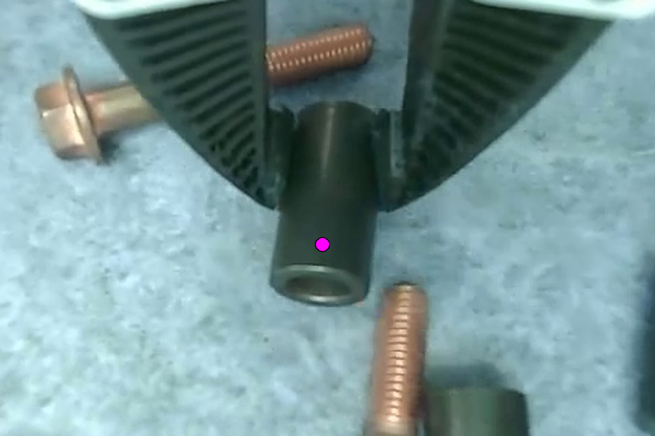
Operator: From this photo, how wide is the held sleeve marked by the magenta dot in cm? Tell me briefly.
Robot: Close to 1.7 cm.
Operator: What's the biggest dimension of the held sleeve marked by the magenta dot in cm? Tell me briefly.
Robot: It comes to about 3.7 cm.
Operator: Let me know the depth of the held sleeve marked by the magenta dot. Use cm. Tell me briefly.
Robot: Maybe 10.4 cm.
